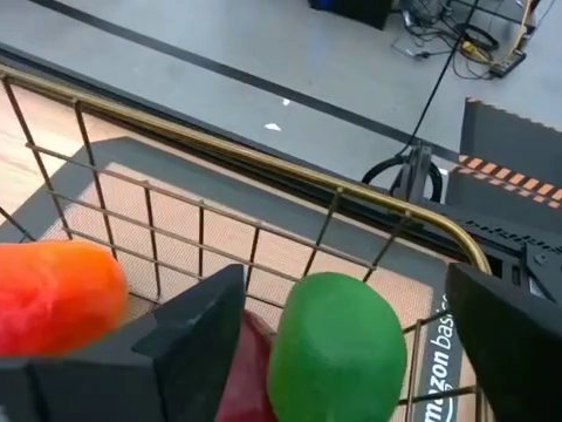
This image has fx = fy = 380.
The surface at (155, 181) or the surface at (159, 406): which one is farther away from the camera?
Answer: the surface at (155, 181)
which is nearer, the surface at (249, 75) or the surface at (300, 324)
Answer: the surface at (300, 324)
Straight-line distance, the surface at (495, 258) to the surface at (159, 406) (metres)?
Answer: approximately 0.255 meters
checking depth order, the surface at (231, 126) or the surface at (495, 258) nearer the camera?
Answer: the surface at (495, 258)
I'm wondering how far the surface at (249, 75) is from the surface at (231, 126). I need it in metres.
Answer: approximately 0.341 meters
